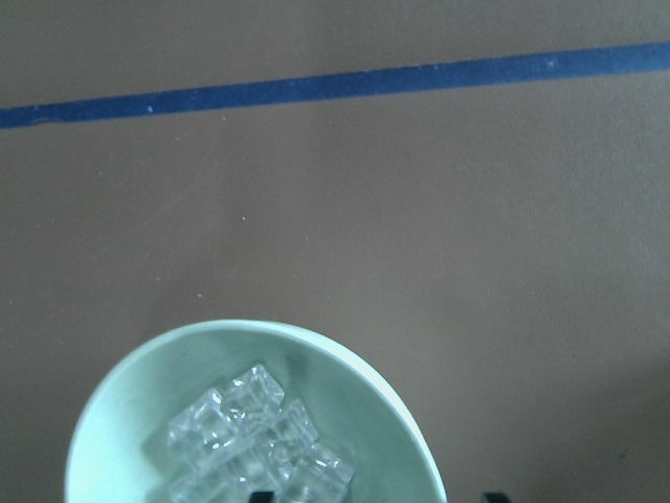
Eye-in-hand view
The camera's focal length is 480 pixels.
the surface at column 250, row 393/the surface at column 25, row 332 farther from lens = The surface at column 25, row 332.
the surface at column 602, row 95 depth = 7.2 in.
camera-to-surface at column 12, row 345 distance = 9.6 in.
